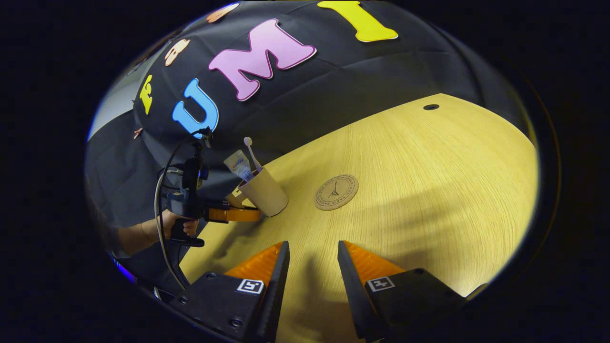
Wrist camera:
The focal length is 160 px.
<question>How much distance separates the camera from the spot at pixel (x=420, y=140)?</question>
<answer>roughly 21.7 centimetres</answer>
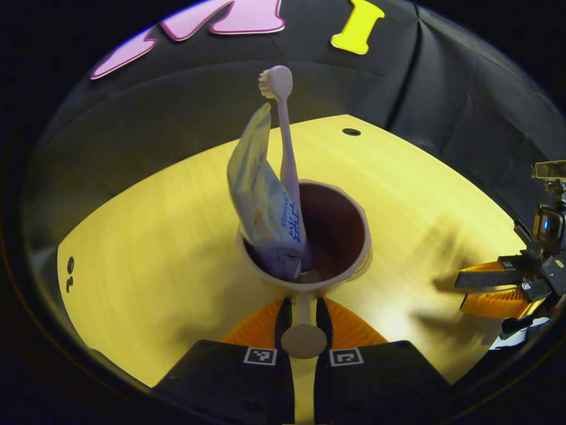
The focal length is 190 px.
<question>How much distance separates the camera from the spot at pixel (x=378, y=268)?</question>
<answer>roughly 20.7 centimetres</answer>
